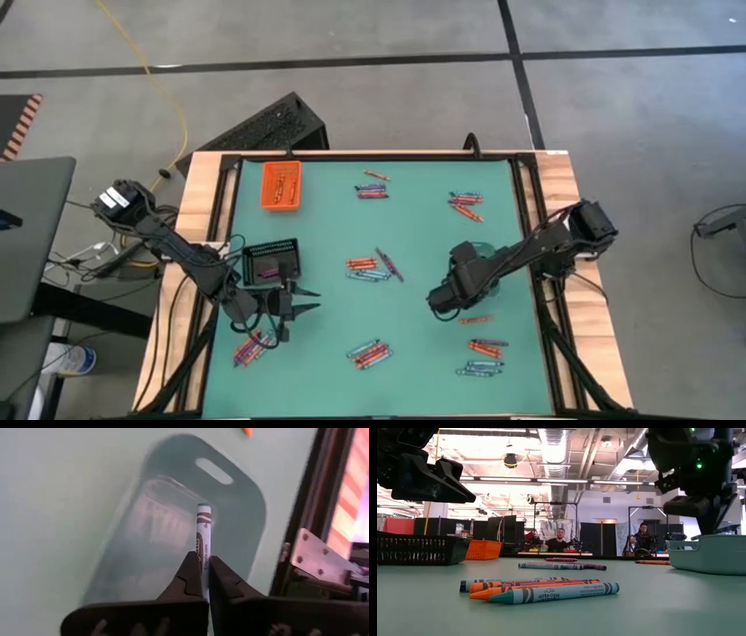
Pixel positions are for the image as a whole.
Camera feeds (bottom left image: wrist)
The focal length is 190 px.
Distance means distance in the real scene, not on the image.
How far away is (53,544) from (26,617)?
0.052 m

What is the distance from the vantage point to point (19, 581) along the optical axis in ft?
0.414

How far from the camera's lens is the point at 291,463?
0.873 feet

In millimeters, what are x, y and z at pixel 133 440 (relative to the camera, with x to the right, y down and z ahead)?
(-46, -79, 160)

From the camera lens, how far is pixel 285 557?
0.239 m

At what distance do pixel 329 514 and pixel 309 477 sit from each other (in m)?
0.062

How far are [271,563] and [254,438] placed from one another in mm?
162

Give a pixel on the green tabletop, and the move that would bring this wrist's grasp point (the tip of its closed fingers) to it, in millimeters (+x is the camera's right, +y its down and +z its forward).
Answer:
[63, 496], offset (-102, -45, 27)

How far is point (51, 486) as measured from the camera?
133 millimetres

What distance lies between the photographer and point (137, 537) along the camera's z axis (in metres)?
0.166

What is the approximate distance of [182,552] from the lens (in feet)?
0.615

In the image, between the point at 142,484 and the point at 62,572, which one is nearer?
the point at 62,572

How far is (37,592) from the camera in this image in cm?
13.1

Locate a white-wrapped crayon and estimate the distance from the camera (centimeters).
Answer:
[202, 540], 12.0 centimeters

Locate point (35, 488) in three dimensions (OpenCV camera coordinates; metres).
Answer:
(-0.106, -0.031, 0.129)

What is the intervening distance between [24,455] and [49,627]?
4.80 inches

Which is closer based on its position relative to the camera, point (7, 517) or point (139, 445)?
point (7, 517)

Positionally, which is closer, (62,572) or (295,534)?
(62,572)

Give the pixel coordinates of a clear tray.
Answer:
[172,496]

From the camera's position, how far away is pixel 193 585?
69 millimetres
